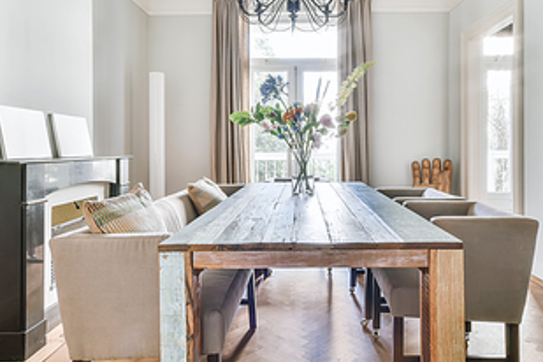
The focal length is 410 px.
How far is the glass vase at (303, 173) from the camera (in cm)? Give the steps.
Edge pixels: (295, 150), (294, 195)
True size ≈ 25.9 cm
Size in the image = √((295 − 294)² + (195 − 150)²) = 45 px
Depth = focal length × true size ÷ size in the image = 410 × 25.9 ÷ 45 = 236.0 cm
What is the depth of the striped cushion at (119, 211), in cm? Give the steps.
Edge pixels: (82, 212), (159, 212)
True size ≈ 29.5 cm
Size in the image = 159 − 82 = 77 px
Depth = focal length × true size ÷ size in the image = 410 × 29.5 ÷ 77 = 157.1 cm
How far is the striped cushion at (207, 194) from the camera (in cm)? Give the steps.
Edge pixels: (191, 201), (220, 186)
True size ≈ 19.7 cm
Size in the image = √((220 − 191)² + (201 − 186)²) = 33 px
Depth = focal length × true size ÷ size in the image = 410 × 19.7 ÷ 33 = 244.8 cm
